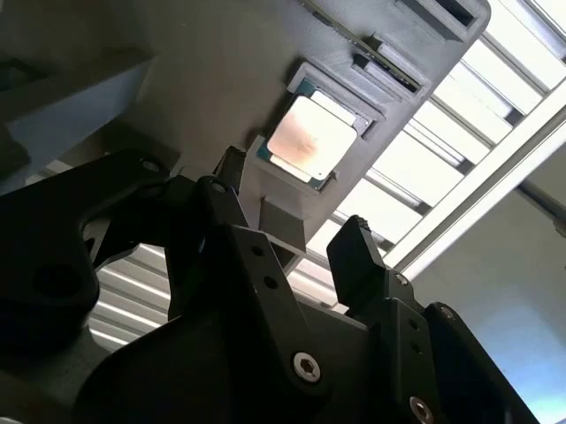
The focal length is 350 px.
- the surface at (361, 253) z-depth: 134 millimeters
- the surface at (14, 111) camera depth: 93 millimeters
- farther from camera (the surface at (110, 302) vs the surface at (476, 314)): the surface at (476, 314)
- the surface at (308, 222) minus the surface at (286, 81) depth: 50 millimeters
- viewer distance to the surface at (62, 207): 74 millimeters
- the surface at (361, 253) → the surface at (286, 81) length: 114 millimeters
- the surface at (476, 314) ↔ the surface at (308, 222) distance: 1597 millimeters
